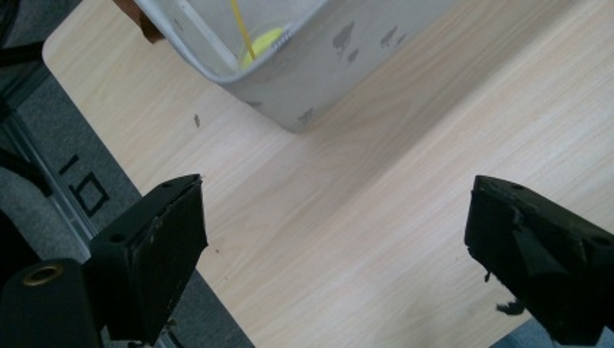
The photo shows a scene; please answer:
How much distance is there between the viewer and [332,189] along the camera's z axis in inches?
13.31

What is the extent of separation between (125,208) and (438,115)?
3.617 feet

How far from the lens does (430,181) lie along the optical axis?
0.321 metres

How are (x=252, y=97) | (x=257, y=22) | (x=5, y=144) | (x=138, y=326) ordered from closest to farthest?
(x=138, y=326), (x=252, y=97), (x=257, y=22), (x=5, y=144)

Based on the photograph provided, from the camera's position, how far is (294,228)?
1.133ft

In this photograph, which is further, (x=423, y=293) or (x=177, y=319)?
(x=177, y=319)

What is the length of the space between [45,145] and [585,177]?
4.916 ft

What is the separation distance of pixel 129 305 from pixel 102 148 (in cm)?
125.4

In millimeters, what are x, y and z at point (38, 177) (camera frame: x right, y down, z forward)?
(-974, 12, 1130)

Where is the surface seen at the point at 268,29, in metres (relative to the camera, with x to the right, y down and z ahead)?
(-0.042, -0.159, 0.345)

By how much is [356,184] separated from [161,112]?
0.245m

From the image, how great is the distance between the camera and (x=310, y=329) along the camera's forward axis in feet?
1.123

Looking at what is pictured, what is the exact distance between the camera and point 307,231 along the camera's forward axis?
0.343m

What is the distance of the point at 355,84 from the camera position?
1.059 feet

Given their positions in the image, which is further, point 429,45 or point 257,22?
point 257,22

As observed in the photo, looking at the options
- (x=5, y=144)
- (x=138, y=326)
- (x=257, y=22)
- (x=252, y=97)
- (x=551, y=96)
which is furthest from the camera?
(x=5, y=144)

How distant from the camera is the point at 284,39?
5.77 inches

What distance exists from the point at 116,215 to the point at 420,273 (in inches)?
43.46

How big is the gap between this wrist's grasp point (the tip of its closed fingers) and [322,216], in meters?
0.230

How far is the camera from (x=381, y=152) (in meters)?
0.329

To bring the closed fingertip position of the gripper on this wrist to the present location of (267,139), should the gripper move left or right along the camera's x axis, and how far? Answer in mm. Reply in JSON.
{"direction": "left", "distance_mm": 54}

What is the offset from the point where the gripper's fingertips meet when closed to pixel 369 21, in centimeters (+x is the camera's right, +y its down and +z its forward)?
(3.1, -10.7, 9.0)

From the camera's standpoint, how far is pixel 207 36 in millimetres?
353

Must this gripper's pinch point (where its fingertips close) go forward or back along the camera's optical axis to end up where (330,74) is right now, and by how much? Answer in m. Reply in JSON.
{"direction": "forward", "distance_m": 0.127}

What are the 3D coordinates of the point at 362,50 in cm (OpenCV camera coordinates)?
(4.3, -9.5, 24.1)

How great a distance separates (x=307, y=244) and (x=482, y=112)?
22.5 cm

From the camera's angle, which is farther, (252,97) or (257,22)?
(257,22)
